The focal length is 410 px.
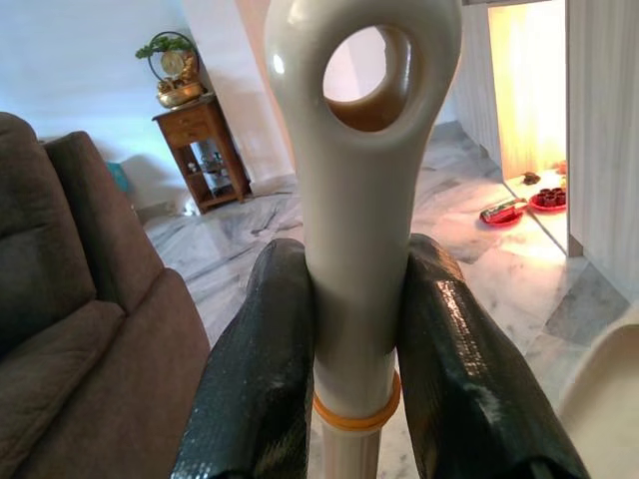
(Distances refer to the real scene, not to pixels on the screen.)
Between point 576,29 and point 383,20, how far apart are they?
4.130 ft

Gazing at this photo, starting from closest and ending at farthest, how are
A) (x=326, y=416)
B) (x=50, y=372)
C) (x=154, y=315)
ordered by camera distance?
(x=326, y=416) → (x=50, y=372) → (x=154, y=315)

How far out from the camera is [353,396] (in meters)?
0.098

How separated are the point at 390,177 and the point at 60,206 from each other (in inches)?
37.36

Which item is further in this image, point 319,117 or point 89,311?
point 89,311

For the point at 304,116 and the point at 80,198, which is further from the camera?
the point at 80,198

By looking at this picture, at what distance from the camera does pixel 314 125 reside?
0.062 m

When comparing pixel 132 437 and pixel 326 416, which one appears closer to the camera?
pixel 326 416

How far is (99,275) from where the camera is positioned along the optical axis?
88.9 centimetres

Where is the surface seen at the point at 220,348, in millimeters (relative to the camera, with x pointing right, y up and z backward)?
(-18, -19, -70)

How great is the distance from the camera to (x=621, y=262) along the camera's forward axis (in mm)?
1061

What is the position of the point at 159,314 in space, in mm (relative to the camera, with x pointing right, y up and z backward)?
(-397, -183, -985)

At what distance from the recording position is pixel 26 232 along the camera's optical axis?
31.22 inches

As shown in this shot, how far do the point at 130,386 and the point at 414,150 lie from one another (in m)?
0.950

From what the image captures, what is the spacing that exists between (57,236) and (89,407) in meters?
0.345

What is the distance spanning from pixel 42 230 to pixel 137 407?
1.354 feet

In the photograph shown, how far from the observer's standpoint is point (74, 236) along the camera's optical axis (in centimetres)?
85.2

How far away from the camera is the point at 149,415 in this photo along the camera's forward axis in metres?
0.887

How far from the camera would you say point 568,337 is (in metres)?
1.097

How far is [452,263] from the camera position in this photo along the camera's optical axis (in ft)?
0.301

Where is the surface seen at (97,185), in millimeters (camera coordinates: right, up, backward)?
(-508, 121, -915)

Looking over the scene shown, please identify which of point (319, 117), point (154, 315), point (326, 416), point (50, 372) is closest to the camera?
point (319, 117)
